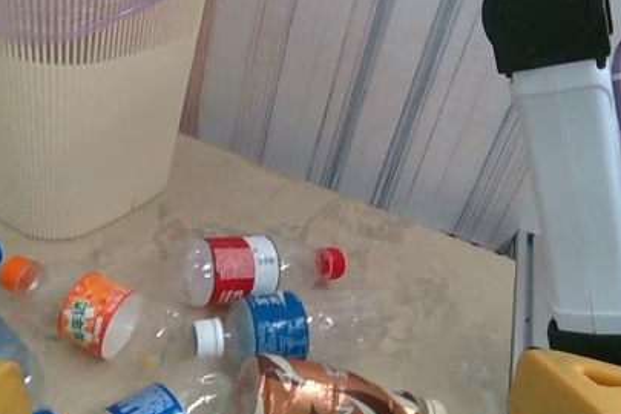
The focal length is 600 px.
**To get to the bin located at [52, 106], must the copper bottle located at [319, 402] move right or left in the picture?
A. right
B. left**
B

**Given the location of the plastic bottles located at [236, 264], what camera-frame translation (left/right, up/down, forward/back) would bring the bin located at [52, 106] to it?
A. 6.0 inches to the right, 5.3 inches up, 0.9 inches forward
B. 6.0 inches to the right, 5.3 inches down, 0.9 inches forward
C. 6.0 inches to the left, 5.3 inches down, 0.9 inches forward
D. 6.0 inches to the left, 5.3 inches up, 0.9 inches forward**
B

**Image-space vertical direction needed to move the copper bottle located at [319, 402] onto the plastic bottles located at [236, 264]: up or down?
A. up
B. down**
A

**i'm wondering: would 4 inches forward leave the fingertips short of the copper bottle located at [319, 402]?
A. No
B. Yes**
B

